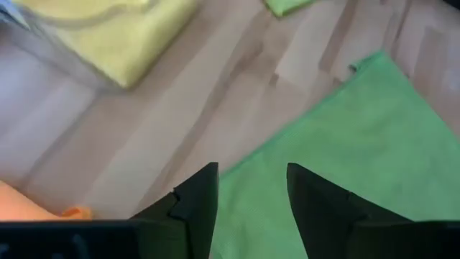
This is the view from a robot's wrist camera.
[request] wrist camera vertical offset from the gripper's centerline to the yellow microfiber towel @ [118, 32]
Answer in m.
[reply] Up by 0.070 m.
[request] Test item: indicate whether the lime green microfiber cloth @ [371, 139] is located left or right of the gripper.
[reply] Right.
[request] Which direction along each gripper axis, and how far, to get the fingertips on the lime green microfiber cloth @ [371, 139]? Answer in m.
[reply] Right by 0.155 m; down by 0.048 m; forward by 0.160 m.
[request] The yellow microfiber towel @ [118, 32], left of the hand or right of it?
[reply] Left.
